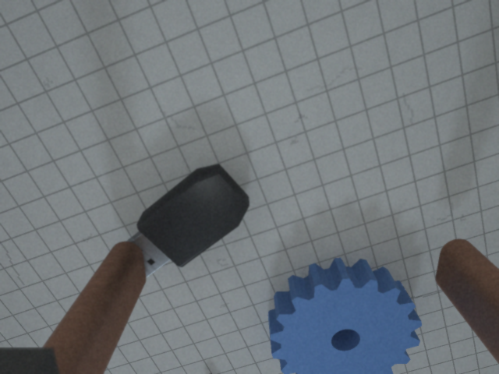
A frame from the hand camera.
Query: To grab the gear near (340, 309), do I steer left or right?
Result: right
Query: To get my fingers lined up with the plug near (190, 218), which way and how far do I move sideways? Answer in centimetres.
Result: left 2.8 centimetres
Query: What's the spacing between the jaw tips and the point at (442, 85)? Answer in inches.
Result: 2.5 inches
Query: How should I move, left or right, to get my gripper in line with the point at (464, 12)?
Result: right
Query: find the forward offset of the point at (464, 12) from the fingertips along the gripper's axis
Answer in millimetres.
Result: 7 millimetres
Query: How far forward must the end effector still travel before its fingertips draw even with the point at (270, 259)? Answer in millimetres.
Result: 9 millimetres
